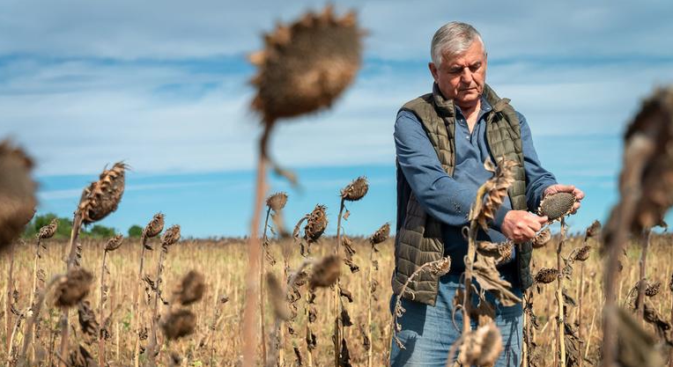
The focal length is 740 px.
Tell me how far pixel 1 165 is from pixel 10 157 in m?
0.04

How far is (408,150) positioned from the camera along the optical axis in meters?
4.14

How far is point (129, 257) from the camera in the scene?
1587 cm

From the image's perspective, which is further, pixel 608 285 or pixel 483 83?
pixel 483 83

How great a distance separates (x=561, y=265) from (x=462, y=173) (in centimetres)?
114

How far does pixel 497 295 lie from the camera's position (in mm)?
2756

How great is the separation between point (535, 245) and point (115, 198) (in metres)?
2.78

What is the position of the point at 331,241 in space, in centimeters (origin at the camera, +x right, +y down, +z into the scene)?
(-12, 150, 1903)

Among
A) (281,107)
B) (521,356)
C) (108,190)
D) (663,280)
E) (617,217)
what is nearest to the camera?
(617,217)

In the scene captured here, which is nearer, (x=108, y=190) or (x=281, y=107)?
(x=281, y=107)

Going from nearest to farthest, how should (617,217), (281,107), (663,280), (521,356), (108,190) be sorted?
(617,217)
(281,107)
(108,190)
(521,356)
(663,280)

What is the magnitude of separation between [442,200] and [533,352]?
71.6 inches

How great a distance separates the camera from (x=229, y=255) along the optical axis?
54.5 ft

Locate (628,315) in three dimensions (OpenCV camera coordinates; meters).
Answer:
(0.47, 0.21, 1.19)

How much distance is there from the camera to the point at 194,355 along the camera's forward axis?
6702 millimetres

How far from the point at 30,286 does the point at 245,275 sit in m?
3.39

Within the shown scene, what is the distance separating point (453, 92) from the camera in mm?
4235

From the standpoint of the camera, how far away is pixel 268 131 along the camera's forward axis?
4.87ft

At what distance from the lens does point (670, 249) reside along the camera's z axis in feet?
51.7

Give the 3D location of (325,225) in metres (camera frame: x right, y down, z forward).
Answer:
(-0.07, 0.25, 4.45)

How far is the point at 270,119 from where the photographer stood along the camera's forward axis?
1.49 m

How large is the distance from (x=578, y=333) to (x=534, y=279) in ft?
4.03

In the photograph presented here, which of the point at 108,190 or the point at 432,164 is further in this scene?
the point at 432,164
